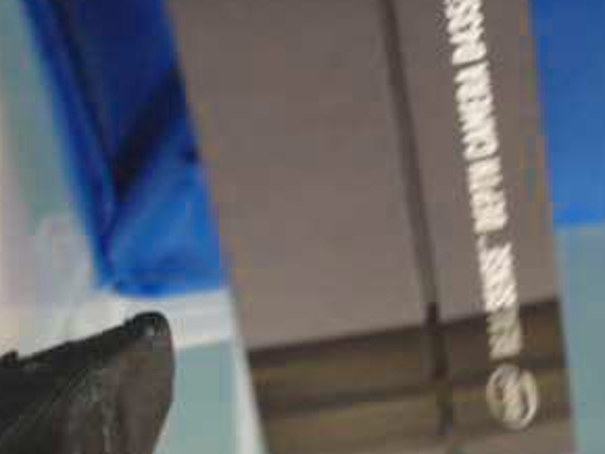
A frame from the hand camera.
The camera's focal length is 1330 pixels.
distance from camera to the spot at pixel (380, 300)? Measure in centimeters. 21.4 centimeters
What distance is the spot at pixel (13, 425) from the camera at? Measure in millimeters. 118 millimeters
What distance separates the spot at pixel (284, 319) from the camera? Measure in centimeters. 21.5 centimeters
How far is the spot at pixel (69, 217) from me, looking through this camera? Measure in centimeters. 28.5 centimeters
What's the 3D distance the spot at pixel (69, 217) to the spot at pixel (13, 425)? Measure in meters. 0.170 meters
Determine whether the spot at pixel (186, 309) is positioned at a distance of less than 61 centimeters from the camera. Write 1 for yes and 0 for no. 1
